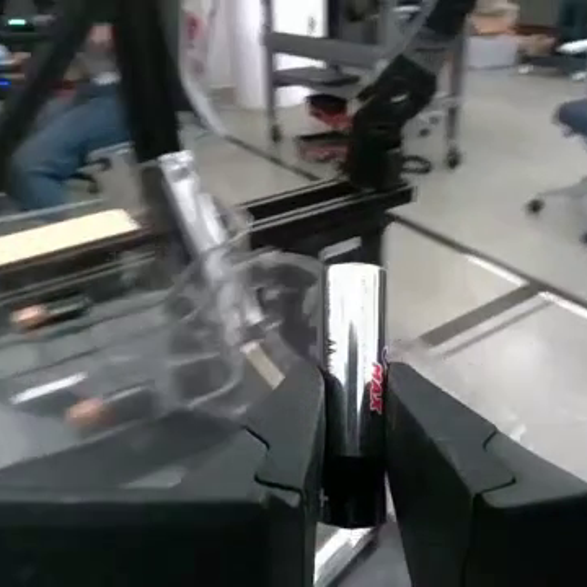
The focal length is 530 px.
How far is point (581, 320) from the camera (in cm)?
172.7
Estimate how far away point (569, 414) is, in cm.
136.6
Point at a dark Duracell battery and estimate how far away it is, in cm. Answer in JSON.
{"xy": [354, 292], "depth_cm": 10.4}
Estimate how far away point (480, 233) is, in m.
2.311
